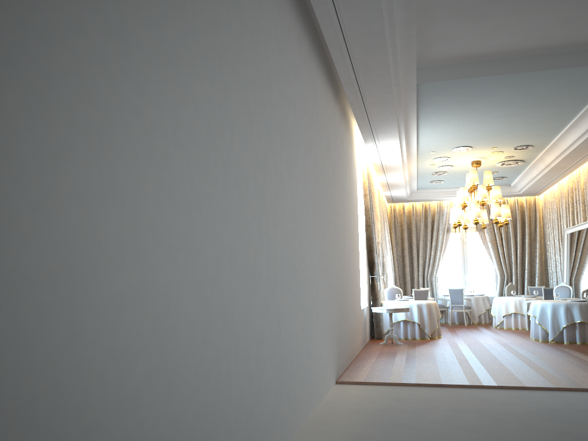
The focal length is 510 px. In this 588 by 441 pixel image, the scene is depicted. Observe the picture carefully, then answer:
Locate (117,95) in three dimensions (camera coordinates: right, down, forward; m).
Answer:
(-0.70, -0.49, 2.01)

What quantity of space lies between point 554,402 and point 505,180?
36.3 feet

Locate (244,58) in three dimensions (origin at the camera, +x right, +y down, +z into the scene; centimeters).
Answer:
(-35, -114, 359)

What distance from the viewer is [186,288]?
2.54 m

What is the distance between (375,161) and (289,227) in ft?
24.2

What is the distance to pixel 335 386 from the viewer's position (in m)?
6.66

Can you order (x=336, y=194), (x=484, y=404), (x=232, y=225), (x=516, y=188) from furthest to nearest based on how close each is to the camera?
1. (x=516, y=188)
2. (x=336, y=194)
3. (x=484, y=404)
4. (x=232, y=225)

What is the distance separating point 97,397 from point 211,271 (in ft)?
3.67

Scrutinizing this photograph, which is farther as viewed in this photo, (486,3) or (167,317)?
(486,3)

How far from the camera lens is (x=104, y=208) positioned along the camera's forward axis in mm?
1891

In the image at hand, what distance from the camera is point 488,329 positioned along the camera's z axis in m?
13.7

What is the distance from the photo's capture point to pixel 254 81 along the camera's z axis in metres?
3.81

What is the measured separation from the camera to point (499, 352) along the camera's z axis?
9.29m

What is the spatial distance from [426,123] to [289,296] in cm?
638

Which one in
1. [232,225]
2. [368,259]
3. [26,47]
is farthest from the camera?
[368,259]

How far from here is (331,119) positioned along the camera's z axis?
7.41 meters

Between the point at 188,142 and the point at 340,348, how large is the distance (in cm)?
532

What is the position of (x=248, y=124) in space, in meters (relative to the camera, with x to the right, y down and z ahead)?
(-0.32, -0.68, 3.61)

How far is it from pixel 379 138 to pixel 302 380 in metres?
6.03

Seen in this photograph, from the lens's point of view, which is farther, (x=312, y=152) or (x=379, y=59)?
(x=379, y=59)

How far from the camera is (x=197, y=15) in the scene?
281cm

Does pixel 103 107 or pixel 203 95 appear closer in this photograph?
pixel 103 107

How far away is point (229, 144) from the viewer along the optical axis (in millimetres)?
3229
